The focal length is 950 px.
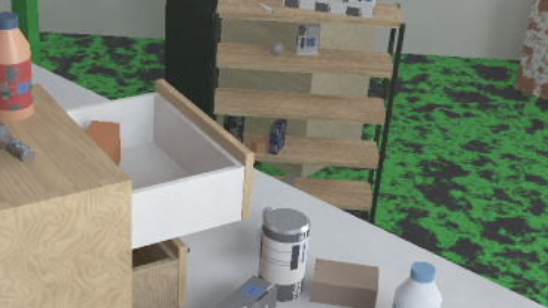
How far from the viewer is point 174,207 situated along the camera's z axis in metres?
1.211

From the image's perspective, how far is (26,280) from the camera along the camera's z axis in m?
1.099

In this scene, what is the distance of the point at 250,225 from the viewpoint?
1.525 meters

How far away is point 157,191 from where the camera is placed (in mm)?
1183

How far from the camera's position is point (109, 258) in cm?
115.5

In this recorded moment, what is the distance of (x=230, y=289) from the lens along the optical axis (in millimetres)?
1368

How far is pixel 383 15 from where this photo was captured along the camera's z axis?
2856 mm
